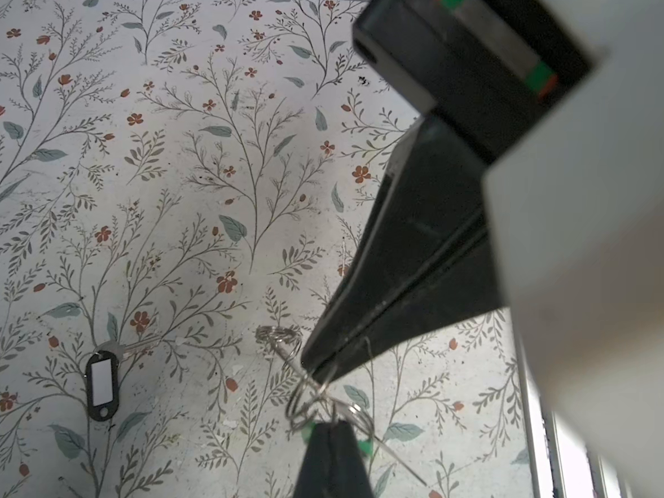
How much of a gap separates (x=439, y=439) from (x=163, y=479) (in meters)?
0.203

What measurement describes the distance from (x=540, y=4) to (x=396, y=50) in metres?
0.030

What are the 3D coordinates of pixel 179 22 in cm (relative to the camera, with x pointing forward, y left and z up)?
(46.0, 19.2, 26.6)

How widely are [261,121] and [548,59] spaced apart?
0.363m

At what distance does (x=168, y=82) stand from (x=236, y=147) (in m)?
0.122

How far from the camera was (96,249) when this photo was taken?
346mm

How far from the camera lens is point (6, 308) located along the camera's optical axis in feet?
1.063

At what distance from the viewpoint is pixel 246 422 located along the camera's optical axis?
297 mm

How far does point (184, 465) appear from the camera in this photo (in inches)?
11.23

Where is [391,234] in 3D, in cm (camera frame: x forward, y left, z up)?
(9.2, -1.4, 0.3)

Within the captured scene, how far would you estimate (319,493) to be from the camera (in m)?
0.073

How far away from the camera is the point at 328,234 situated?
14.07 inches

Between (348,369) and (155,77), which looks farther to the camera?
(155,77)

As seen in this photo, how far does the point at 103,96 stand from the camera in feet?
1.357

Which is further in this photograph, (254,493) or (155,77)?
(155,77)

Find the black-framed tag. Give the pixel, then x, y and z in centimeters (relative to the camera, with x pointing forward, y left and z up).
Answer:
(100, 386), at (30.0, 18.0, -9.9)

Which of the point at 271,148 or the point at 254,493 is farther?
the point at 271,148

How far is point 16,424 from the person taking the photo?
29.2cm
